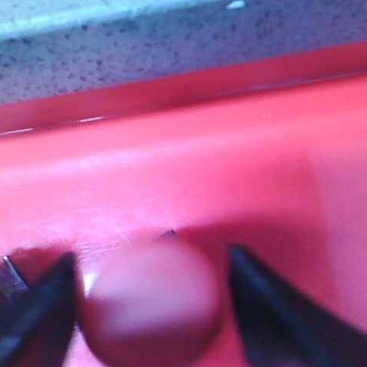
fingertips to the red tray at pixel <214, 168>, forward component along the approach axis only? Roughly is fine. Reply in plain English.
Along the tool axis, the red tray at pixel <214, 168> sits beyond the tool tip by 6 cm.
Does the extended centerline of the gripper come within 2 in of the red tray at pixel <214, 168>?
Yes.
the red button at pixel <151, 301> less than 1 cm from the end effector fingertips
No.
